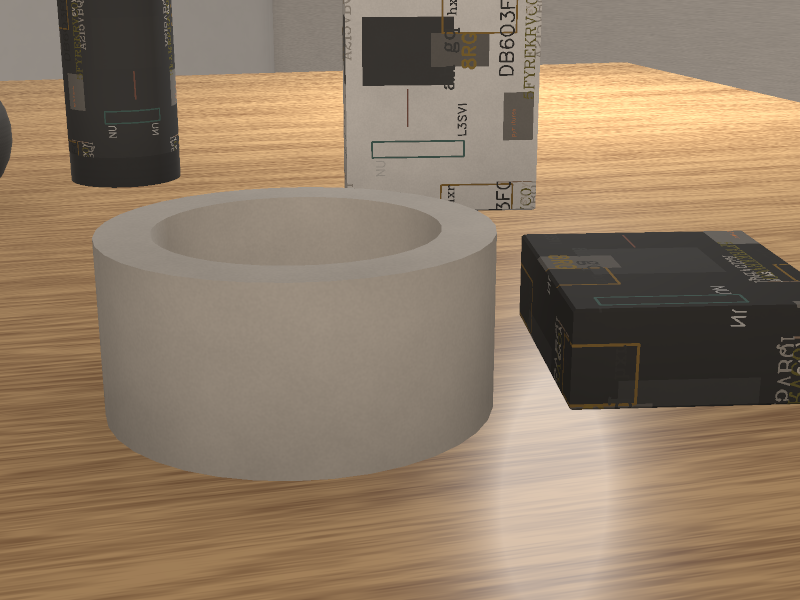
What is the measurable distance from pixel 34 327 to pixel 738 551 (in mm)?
239

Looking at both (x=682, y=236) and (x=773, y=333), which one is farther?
(x=682, y=236)

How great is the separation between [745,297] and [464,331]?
83 mm

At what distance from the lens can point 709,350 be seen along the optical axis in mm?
319

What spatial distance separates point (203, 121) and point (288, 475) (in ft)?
1.861

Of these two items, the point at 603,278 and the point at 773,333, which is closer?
the point at 773,333

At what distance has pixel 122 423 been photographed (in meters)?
0.299

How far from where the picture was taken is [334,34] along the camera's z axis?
3.912 metres

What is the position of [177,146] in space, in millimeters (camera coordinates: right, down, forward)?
(-115, -79, 622)

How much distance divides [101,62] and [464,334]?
1.163 ft

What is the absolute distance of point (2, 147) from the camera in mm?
541

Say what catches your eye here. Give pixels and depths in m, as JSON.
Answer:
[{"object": "box", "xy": [663, 318], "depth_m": 0.315}]

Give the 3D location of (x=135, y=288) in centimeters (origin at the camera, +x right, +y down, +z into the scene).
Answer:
(-6.2, -0.3, 28.0)

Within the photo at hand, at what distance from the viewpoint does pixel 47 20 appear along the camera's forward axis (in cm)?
347.4

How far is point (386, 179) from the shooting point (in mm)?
543

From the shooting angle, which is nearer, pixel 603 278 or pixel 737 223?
pixel 603 278

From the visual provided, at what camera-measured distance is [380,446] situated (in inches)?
11.15

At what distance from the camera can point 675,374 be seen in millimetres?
320
